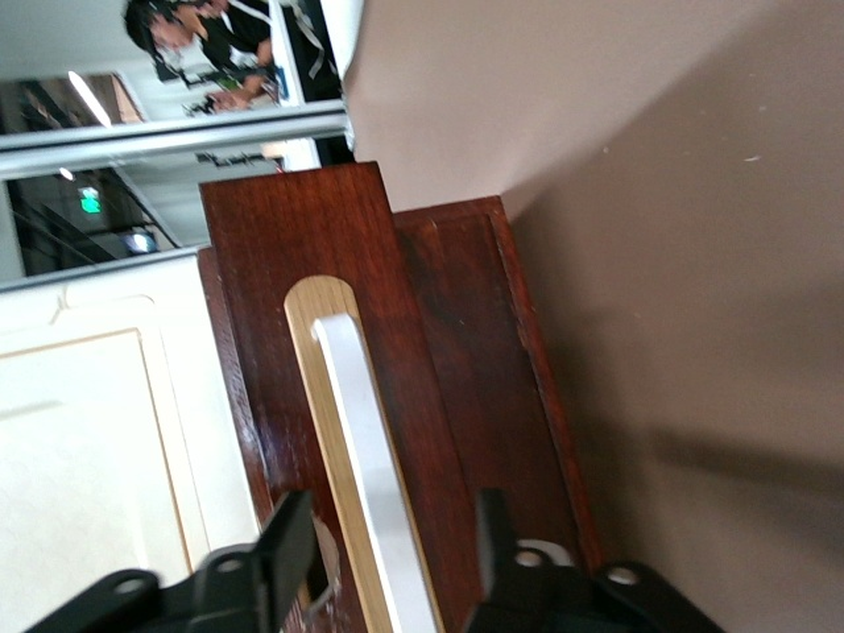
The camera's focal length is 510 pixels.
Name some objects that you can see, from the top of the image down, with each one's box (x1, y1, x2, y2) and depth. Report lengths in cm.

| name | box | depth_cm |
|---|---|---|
| dark brown wooden door | [202, 164, 600, 630] | 34.0 |
| white cabinet door | [0, 257, 257, 632] | 29.1 |

